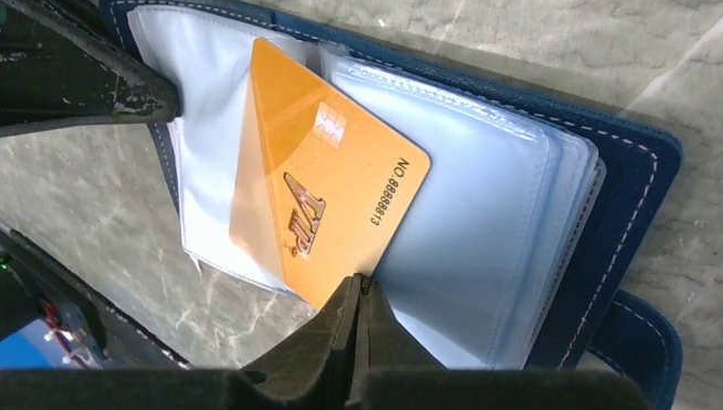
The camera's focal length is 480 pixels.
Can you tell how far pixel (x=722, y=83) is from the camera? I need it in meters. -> 0.080 meters
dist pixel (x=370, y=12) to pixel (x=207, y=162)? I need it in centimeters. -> 8.3 centimeters
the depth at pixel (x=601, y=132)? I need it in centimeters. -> 9.1 centimeters
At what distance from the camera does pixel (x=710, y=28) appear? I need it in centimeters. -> 7.8 centimeters
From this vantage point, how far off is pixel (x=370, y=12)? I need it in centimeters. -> 11.4 centimeters
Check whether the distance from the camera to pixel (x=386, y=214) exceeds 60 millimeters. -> Yes
